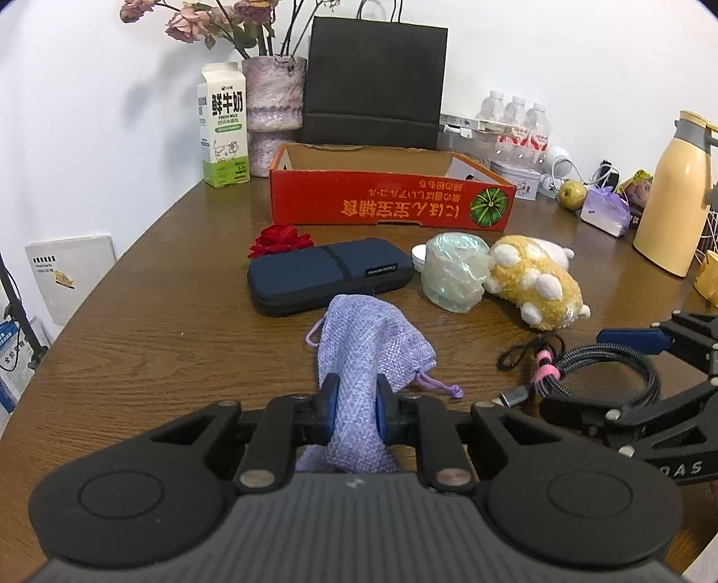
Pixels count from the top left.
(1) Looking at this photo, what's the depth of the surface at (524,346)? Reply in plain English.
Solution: Close to 24.0cm.
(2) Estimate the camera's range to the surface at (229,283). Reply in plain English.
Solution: Maybe 29.2cm.
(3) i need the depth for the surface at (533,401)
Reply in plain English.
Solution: Looks like 19.5cm.
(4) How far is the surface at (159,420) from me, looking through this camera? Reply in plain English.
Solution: That's 16.5cm.
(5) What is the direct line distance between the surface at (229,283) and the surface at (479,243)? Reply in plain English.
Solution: I get 22.2cm.
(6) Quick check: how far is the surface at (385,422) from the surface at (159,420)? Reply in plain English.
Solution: It's about 14.7cm.
